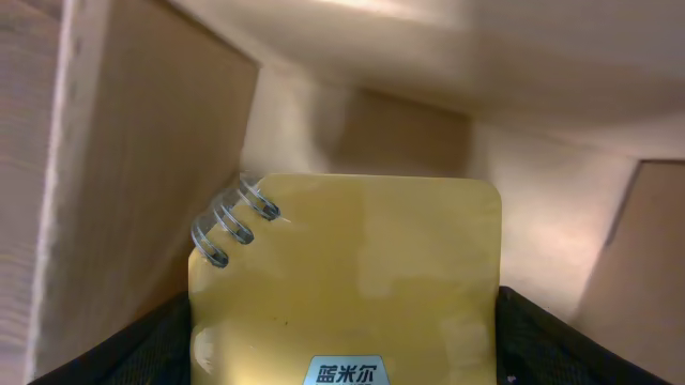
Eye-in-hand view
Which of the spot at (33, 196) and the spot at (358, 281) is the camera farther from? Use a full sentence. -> Comparing the spot at (358, 281) and the spot at (33, 196), the more distant object is the spot at (33, 196).
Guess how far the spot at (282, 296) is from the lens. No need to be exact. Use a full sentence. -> The photo places the spot at (282, 296) at a depth of 81mm.
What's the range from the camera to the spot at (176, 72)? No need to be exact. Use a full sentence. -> Seen from the camera, the spot at (176, 72) lies at a depth of 113mm.
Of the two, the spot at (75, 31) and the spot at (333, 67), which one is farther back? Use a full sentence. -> Between the spot at (75, 31) and the spot at (333, 67), the one lying at greater depth is the spot at (333, 67).
